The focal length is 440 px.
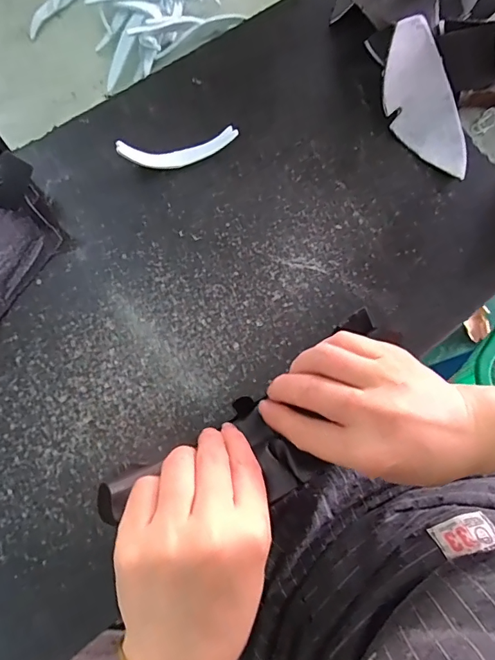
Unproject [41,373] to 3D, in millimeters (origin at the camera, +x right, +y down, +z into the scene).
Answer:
(-136, 29, 294)

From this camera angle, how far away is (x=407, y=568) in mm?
332

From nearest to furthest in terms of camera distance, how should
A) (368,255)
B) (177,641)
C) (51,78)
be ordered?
1. (177,641)
2. (368,255)
3. (51,78)

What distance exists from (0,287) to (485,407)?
312 millimetres

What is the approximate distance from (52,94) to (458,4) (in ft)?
1.076

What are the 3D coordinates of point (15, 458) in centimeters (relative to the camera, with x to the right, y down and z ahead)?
(-14.7, 8.1, 28.2)

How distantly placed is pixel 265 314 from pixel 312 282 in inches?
1.70

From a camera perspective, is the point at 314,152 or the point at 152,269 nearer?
the point at 152,269

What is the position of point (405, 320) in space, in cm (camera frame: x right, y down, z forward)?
(11.7, -0.7, 32.9)

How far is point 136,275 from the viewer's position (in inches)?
12.41

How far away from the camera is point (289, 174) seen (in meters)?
0.343

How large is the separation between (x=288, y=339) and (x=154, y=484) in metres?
0.141

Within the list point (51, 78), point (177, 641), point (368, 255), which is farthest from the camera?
point (51, 78)

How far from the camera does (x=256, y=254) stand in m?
0.328

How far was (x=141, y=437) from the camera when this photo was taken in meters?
0.293

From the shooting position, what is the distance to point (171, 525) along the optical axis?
0.669ft

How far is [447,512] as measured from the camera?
0.364 metres

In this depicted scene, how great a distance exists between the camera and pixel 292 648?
1.139 ft

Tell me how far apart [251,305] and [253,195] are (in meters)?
0.086

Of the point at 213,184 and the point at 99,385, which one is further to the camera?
the point at 213,184

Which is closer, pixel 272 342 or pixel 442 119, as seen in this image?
pixel 272 342

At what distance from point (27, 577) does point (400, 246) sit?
1.101ft

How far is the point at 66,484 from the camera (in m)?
0.283
